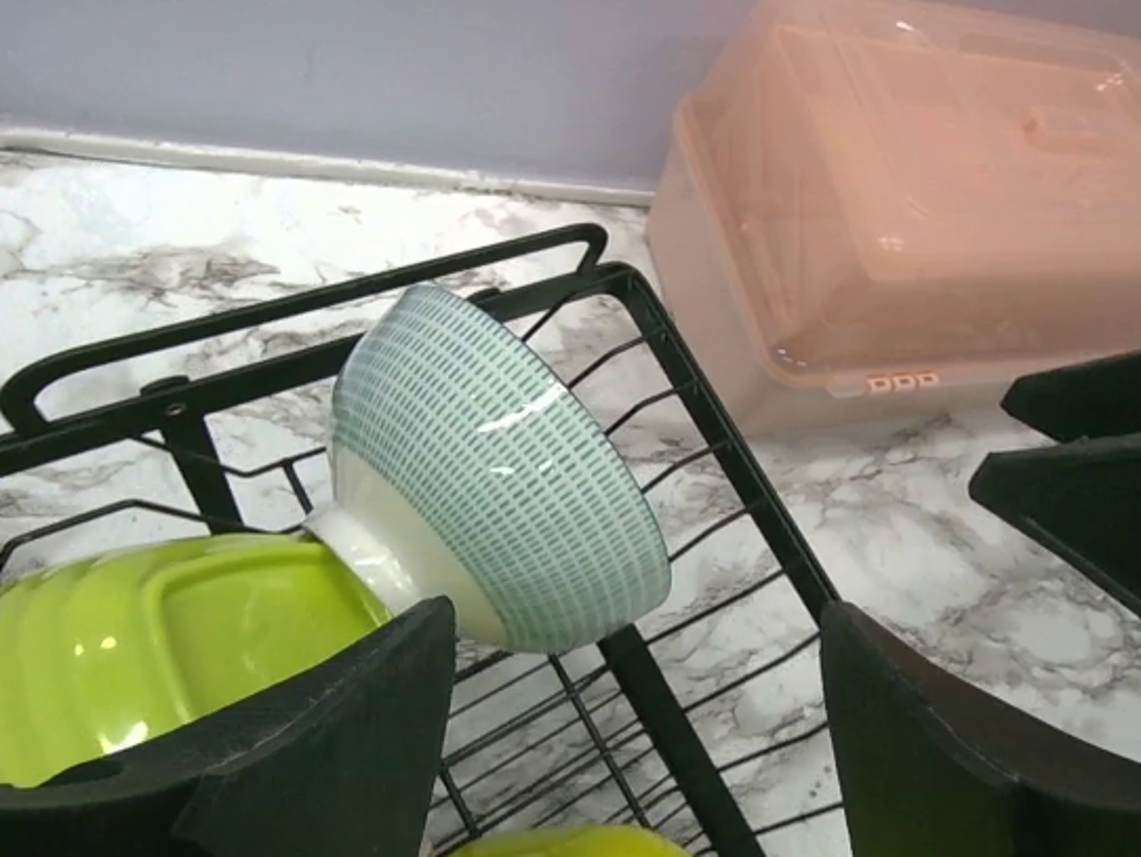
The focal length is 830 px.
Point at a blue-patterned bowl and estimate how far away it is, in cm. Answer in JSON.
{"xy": [487, 493], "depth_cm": 18.7}
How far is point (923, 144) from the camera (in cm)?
44.6
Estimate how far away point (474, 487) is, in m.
0.19
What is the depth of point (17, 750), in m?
0.16
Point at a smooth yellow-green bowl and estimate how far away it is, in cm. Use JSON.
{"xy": [123, 647], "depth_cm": 16.0}
